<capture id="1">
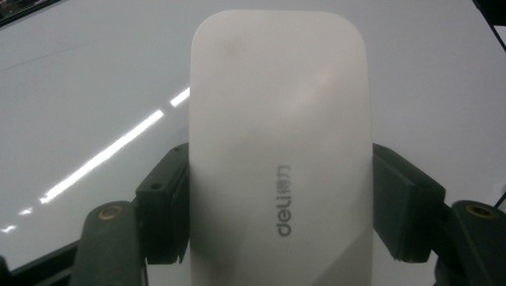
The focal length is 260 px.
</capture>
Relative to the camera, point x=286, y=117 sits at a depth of 87mm.
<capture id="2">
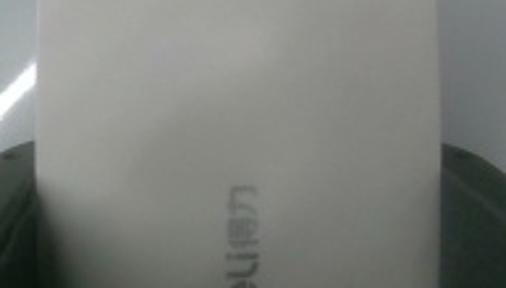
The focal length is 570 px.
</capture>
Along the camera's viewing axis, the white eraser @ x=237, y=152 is 88mm out.
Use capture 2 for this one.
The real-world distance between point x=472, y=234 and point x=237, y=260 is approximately 34mm.
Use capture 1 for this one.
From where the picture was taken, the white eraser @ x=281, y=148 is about 87mm away.
